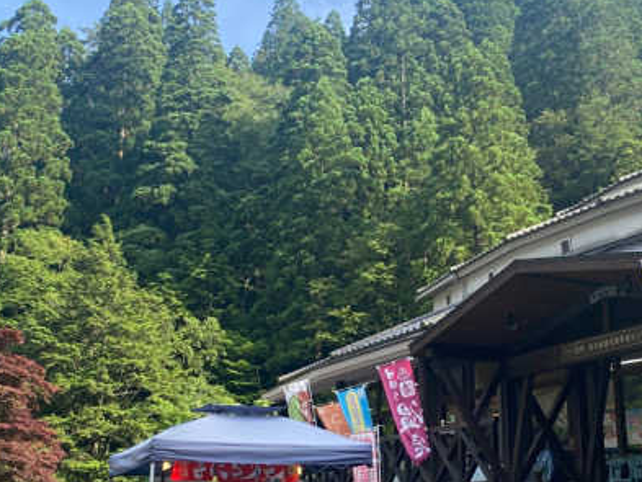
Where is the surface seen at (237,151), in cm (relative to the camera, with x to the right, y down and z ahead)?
(-448, -492, 5181)

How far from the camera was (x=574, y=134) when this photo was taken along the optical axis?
41223 millimetres

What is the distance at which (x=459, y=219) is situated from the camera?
34.9 metres

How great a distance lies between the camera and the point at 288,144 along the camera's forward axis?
45.9 metres

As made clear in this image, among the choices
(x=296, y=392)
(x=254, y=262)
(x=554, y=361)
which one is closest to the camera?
(x=554, y=361)

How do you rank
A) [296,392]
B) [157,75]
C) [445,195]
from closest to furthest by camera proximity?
[296,392] → [445,195] → [157,75]

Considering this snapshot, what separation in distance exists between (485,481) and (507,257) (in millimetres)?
10746

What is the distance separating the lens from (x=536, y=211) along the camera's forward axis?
35358 millimetres

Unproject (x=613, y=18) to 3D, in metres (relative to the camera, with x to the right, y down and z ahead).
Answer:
(14.99, -11.41, 46.81)

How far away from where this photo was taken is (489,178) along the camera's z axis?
3525 centimetres

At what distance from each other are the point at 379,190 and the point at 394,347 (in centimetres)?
2287

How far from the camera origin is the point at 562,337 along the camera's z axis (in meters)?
15.4

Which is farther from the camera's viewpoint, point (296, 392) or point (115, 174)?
point (115, 174)

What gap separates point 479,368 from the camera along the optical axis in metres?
16.5

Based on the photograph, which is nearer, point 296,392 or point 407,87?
point 296,392

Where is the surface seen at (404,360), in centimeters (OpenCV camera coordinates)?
(142, 201, 1586)

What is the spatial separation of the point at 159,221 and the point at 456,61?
1726cm

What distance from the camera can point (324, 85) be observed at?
46.0 metres

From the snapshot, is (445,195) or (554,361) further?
(445,195)

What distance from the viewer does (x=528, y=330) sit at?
49.9ft

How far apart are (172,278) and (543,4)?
1023 inches

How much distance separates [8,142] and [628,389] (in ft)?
110

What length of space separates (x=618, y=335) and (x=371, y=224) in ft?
89.1
